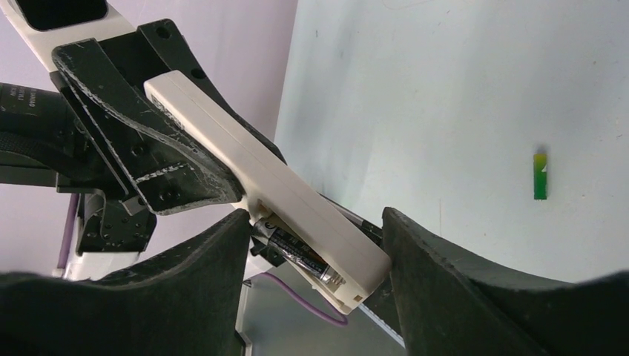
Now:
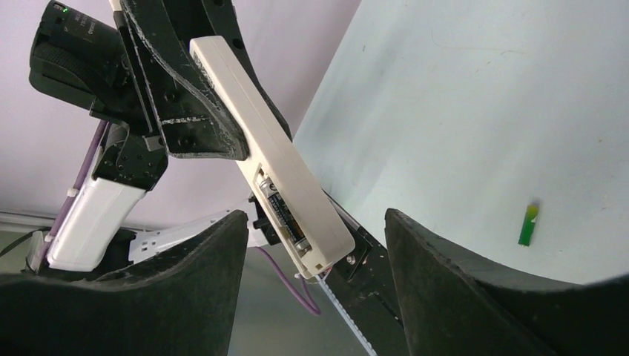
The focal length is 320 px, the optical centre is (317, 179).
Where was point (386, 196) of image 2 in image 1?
[381, 182]
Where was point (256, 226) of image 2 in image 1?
[254, 253]
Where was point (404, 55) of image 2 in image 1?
[360, 29]
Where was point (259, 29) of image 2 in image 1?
[204, 44]
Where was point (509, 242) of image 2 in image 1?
[523, 200]
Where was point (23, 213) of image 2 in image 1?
hidden
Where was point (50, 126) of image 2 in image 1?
[18, 206]
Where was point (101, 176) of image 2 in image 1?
moved
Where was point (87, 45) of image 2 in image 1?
moved
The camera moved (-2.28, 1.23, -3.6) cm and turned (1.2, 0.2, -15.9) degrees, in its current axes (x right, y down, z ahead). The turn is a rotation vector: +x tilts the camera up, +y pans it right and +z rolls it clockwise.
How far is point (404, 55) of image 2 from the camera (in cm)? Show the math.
Same point in image 1: (360, 29)
Lens distortion: small
With the camera's turn undone = (360, 29) rotated by (-1.2, -0.2, 15.9) degrees = (397, 54)
Parallax in x = 397 - 404 = -7 px, too small to triangulate
Depth by eye ≈ 54.1 cm
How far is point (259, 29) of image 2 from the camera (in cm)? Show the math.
Same point in image 1: (204, 44)
Lens distortion: small
With the camera's turn undone = (204, 44) rotated by (-1.2, -0.2, 15.9) degrees = (244, 26)
Parallax in x = 244 - 259 = -15 px
Pixels from centre = 244 - 317 = -73 px
Depth = (focal length * move right - pixels from centre * move ahead) / parallax = (320 * (-2.28) - (-73) * (-3.6)) / (-15) = (-729.6 - 262.8) / (-15) = -992.4 / (-15) = 66.2 cm
